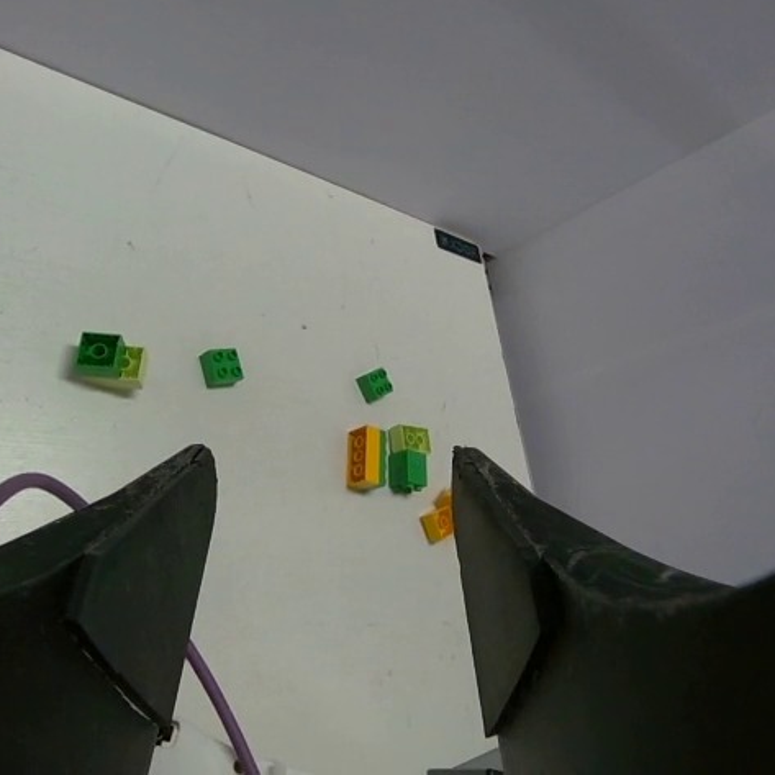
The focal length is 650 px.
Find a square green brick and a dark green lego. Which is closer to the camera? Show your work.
Square green brick: at (99, 356), depth ~ 52.7 cm
Dark green lego: at (408, 464), depth ~ 72.8 cm
Comparison: 52.7 < 72.8
Answer: square green brick
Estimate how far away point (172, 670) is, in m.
0.116
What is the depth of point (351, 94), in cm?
69.1
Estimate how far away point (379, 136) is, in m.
0.762
